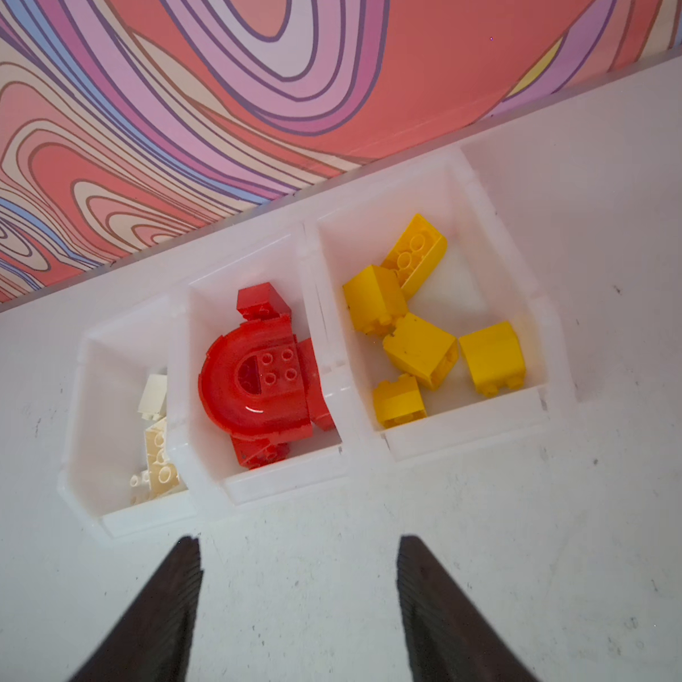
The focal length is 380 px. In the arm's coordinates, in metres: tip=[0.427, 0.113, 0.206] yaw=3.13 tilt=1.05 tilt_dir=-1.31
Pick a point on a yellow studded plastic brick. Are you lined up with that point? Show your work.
Yellow studded plastic brick: pixel (422, 349)
Where the gripper would land if lowered straight down: (417, 567)
Offset right in the image ≈ 0.031 m
Offset up in the image ≈ 0.123 m
Image right, in the arm's axes = (cos(yaw), sin(yaw)) = (cos(3.13), sin(3.13)) = (-1.000, 0.012)
Image up, in the arm's axes = (-sin(yaw), cos(yaw)) = (-0.012, -1.000)
Move = offset right × image right + offset up × image up = 0.031 × (-1.000, 0.012) + 0.123 × (-0.012, -1.000) = (-0.032, -0.123) m
Target = tip + move = (0.427, 0.113) + (-0.032, -0.123) = (0.395, -0.010) m
Distance to move = √((-0.032)² + (-0.123)²) = 0.127 m
Lined up (within 0.02 m)? 0.127 ≥ 0.02, so no
